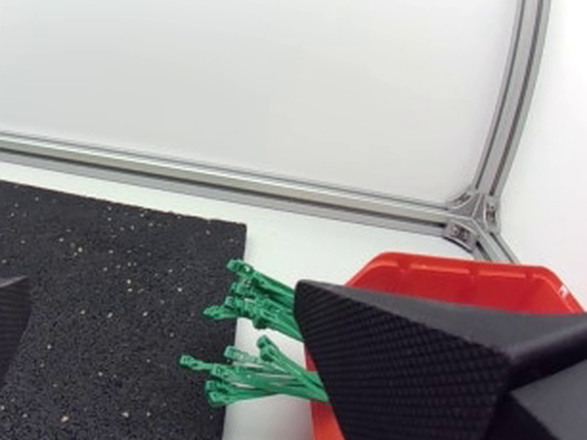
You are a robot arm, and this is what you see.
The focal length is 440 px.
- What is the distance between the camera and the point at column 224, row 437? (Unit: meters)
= 0.29
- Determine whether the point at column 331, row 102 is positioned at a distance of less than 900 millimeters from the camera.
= Yes.
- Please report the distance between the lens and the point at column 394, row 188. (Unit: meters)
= 0.67
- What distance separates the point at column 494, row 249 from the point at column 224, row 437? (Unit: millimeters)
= 461
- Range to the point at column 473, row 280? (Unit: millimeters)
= 343
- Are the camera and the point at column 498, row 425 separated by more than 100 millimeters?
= No.
